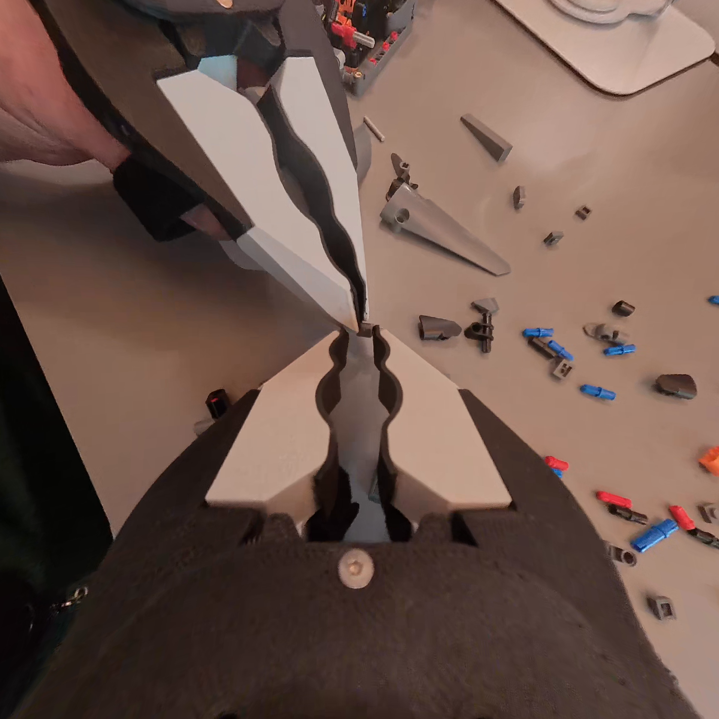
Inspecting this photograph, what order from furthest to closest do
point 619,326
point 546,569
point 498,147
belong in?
point 498,147 > point 619,326 > point 546,569

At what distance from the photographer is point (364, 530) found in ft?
0.46

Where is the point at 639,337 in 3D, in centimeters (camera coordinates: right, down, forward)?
(17.0, -1.3, 18.4)

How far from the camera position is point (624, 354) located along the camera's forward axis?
179 mm

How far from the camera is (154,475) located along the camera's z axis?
13.9 centimetres

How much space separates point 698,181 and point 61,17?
0.37 meters

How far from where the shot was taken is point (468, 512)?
62 millimetres

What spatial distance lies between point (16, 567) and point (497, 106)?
39.3 cm

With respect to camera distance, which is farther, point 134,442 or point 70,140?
point 134,442

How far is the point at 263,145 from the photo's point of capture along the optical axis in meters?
0.10

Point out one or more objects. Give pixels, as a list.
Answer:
- partly built model (361, 35)

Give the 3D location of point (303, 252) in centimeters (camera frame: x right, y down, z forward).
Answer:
(-2.1, -4.0, 11.2)

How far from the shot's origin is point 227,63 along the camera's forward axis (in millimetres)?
106

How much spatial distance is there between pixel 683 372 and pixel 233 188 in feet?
0.84

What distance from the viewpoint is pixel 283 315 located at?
16.9 cm

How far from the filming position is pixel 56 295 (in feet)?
0.53

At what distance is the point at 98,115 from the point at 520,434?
0.20 m

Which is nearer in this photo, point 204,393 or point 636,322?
point 204,393
